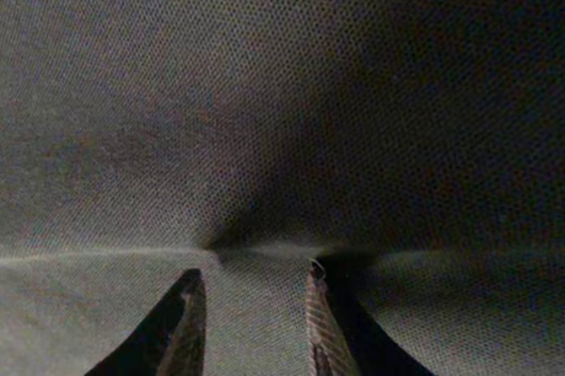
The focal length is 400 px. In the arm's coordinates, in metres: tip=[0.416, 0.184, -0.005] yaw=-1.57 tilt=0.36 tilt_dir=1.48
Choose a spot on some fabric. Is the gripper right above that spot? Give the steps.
Fabric: at (232, 94)
Where the gripper would land: (265, 276)
Error right in the picture ~ -0.009 m
Error up in the picture ~ 0.047 m
Picture right, in the arm's axes = (cos(yaw), sin(yaw)) = (cos(-1.57), sin(-1.57)) = (0.001, -1.000)
Picture up, in the arm's axes = (-sin(yaw), cos(yaw)) = (1.000, 0.001)
Move = error right * picture right + error up * picture up = -0.009 * (0.001, -1.000) + 0.047 * (1.000, 0.001) = (0.047, 0.009) m
Target = tip + move = (0.416, 0.184) + (0.047, 0.009) = (0.463, 0.193) m
Length of the move = sqrt(0.047**2 + 0.009**2) = 0.048 m
Lined up (within 0.02 m)? 0.048 >= 0.02, so no
